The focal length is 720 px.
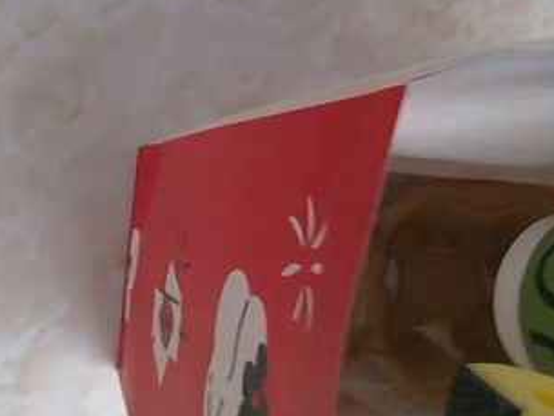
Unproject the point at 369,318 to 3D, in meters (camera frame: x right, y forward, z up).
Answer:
(0.041, 0.343, -0.050)

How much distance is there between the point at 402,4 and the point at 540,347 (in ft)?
0.70

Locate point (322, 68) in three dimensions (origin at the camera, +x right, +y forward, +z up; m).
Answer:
(0.023, 0.374, 0.073)

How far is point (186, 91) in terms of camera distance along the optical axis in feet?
1.16

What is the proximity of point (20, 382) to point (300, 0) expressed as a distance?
0.24 metres

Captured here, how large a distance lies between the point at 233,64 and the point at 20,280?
0.15m

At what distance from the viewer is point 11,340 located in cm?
33.4

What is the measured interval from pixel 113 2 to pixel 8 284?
14.7 centimetres

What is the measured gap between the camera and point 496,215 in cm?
33.8

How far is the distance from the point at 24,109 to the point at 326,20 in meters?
0.16

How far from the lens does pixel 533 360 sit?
238 millimetres

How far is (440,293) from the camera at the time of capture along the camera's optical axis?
36.0 cm

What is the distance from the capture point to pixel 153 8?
348 mm

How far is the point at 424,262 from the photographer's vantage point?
35.8cm

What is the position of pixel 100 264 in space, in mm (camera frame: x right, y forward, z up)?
(-86, 344, -27)

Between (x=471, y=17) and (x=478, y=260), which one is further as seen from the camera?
(x=471, y=17)

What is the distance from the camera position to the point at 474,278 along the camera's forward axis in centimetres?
35.7

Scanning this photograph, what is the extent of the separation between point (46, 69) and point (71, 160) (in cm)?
4.6

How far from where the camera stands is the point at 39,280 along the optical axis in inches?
13.24

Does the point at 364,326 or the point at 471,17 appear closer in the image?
the point at 364,326

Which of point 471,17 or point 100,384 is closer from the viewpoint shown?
point 100,384
